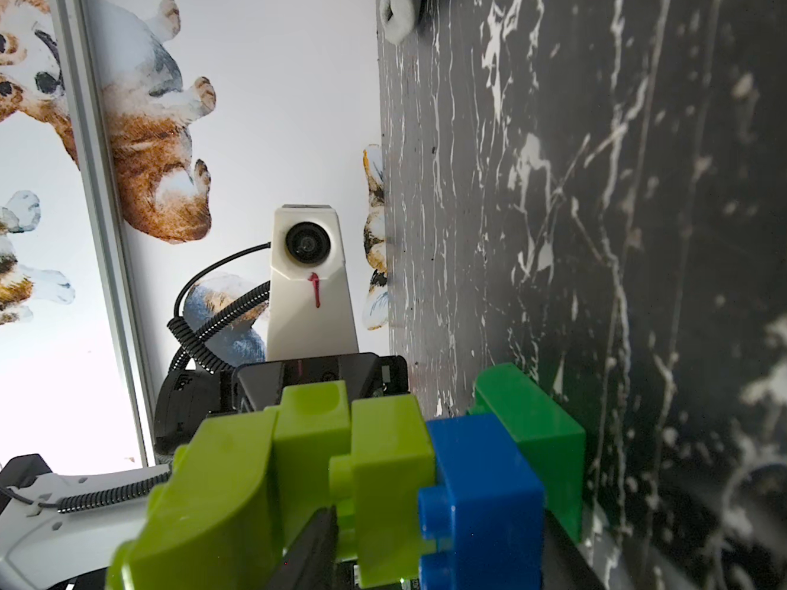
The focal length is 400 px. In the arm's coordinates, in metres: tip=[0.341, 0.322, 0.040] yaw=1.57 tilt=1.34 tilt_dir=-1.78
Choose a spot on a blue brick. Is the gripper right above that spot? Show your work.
Blue brick: pixel (476, 519)
Spot straight below the gripper: (441, 528)
Gap right in the picture ≈ 0.017 m
Gap up in the picture ≈ 0.018 m
Picture right, in the arm's axes = (cos(yaw), sin(yaw)) = (cos(1.57), sin(1.57)) = (0.001, 1.000)
Picture up, in the arm's axes = (-sin(yaw), cos(yaw)) = (-1.000, 0.001)
Move = gap right × picture right + gap up × picture up = 0.017 × (0.001, 1.000) + 0.018 × (-1.000, 0.001) = (-0.018, 0.017) m
Target = tip + move = (0.341, 0.322) + (-0.018, 0.017) = (0.323, 0.339) m
Distance to move = √((-0.018)² + 0.017²) = 0.025 m
Lined up (within 0.02 m)? 0.025 ≥ 0.02, so no
